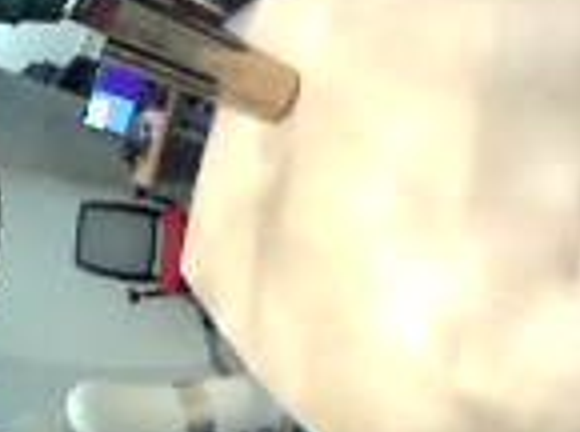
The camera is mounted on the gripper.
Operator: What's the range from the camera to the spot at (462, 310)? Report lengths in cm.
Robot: about 21 cm
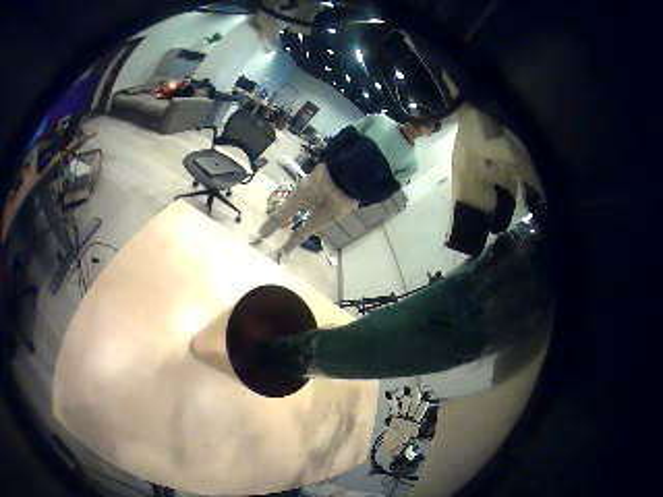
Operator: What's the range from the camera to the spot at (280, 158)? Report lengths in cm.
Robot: about 307 cm
